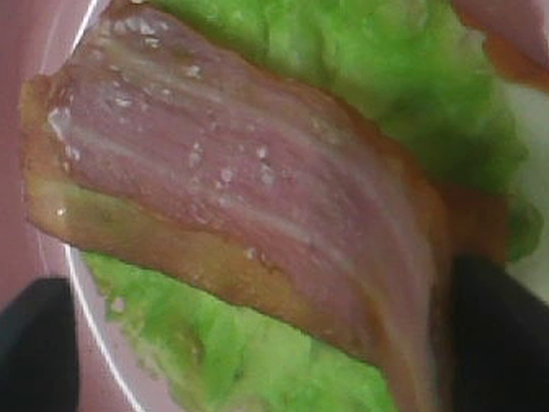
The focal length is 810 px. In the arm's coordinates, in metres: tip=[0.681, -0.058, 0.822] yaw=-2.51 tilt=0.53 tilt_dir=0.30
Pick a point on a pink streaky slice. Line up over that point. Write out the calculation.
Pink streaky slice: pixel (245, 185)
Going straight down, the gripper lands at: (408, 184)
Offset right in the image ≈ -0.027 m
Offset up in the image ≈ 0.004 m
Image right, in the arm's axes = (cos(yaw), sin(yaw)) = (cos(-2.51), sin(-2.51)) = (-0.807, -0.590)
Image up, in the arm's axes = (-sin(yaw), cos(yaw)) = (0.590, -0.807)
Move = offset right × image right + offset up × image up = -0.027 × (-0.807, -0.590) + 0.004 × (0.590, -0.807) = (0.024, 0.013) m
Goal = tip + move = (0.681, -0.058) + (0.024, 0.013) = (0.705, -0.045) m
Length of the move = √(0.024² + 0.013²) = 0.027 m
Already lined up (within 0.02 m)? 0.027 ≥ 0.02, so no
